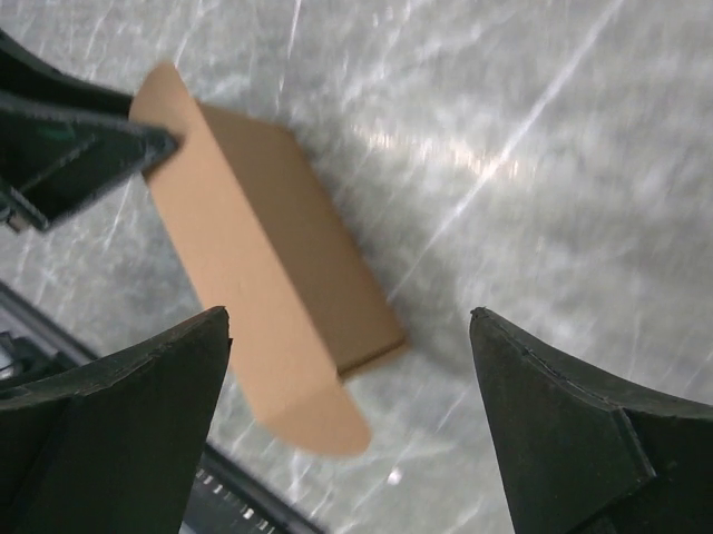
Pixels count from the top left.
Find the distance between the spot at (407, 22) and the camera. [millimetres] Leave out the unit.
275

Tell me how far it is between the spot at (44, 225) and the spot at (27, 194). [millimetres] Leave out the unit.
17

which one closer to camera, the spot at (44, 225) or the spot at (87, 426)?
spot at (87, 426)

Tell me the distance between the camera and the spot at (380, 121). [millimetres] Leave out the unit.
288

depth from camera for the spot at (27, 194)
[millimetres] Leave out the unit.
226

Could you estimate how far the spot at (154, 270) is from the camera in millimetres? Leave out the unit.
418

